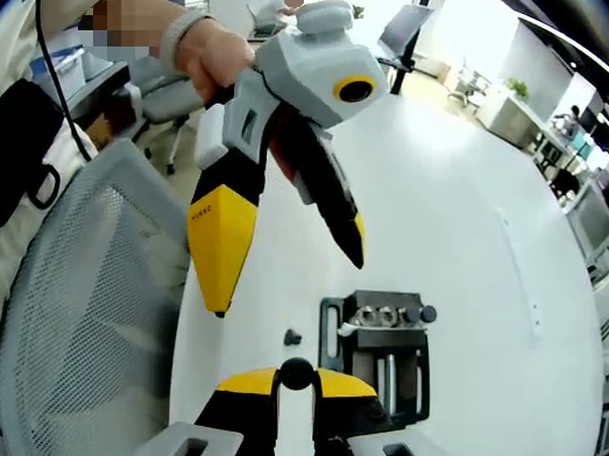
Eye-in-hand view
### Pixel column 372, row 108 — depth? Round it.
59 cm

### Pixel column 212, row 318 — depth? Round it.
25 cm

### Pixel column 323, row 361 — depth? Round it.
23 cm

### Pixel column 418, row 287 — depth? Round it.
30 cm

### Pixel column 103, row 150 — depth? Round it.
19 cm

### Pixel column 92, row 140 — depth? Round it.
103 cm

